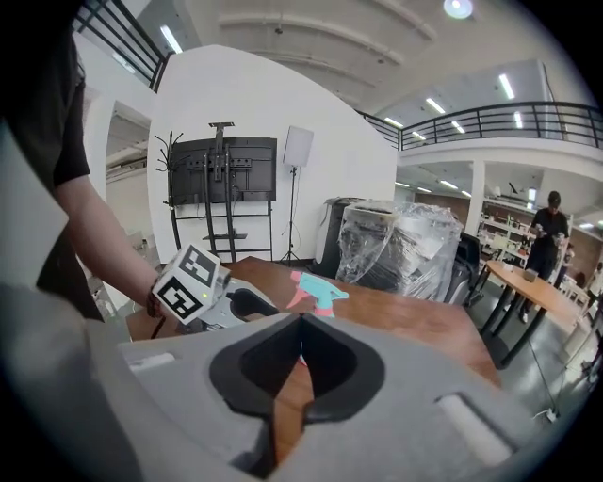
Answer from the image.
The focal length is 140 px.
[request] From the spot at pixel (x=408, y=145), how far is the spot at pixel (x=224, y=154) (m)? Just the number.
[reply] 5.065
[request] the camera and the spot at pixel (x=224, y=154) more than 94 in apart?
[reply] No.
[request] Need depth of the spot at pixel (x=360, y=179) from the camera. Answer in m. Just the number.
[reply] 1.864
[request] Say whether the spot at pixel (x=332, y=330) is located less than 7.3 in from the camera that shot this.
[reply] Yes.
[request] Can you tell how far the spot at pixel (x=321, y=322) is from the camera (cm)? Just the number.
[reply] 8.8
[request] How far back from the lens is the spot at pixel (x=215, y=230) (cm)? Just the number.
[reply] 144.4
